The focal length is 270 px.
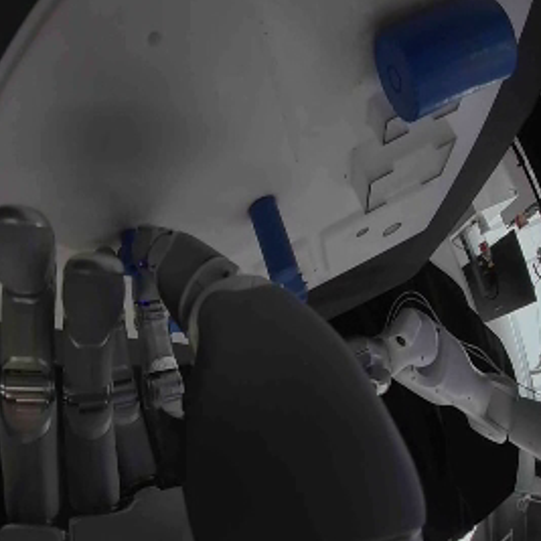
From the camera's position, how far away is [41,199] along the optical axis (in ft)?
0.247

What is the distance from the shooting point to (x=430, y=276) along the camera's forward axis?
4.625 ft

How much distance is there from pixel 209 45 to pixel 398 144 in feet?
0.399

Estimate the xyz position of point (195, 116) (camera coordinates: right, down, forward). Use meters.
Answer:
(-0.024, -0.044, 0.088)

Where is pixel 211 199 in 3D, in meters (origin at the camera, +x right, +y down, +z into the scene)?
(-0.027, -0.028, 0.129)

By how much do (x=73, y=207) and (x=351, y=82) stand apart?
13.0 cm

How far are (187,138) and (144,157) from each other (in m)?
0.016

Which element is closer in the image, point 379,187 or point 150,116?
point 150,116

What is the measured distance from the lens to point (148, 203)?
0.110 metres

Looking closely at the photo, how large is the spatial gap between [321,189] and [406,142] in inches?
2.46

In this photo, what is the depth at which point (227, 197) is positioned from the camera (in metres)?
0.133

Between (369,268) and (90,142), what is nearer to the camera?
(90,142)

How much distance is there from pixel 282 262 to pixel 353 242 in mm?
174

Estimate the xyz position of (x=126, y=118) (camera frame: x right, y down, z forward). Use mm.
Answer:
(-43, -40, 75)

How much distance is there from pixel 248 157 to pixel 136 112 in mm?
53

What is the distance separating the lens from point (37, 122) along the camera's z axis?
2.21 inches

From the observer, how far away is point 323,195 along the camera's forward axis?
0.199 metres

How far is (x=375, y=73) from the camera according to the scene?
0.122 metres

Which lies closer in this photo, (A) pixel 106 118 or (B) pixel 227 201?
(A) pixel 106 118

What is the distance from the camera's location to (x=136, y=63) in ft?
0.208

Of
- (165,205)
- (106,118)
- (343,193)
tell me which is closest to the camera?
(106,118)

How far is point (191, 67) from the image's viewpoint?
7.3cm

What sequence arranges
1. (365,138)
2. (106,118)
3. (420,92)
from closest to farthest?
(106,118) → (420,92) → (365,138)
